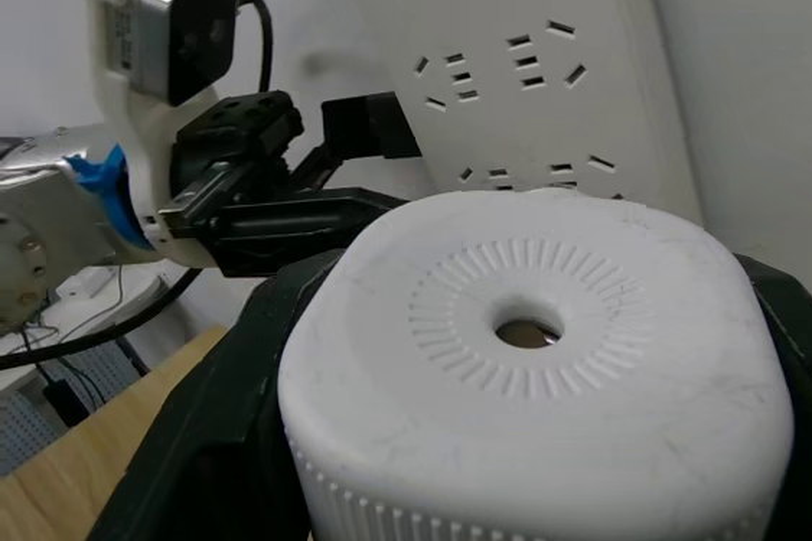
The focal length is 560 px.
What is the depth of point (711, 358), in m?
0.061
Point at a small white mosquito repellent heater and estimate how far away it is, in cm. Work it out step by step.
Pixel: (534, 371)
Edges: (280, 370), (780, 370)
Size in the image = 780 - 280 = 500 px
Real size ~ 5.5 cm
Depth = focal length * real size / size in the image = 560 * 5.5 / 500 = 6.2 cm
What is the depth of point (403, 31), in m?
0.171
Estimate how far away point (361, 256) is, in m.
0.076
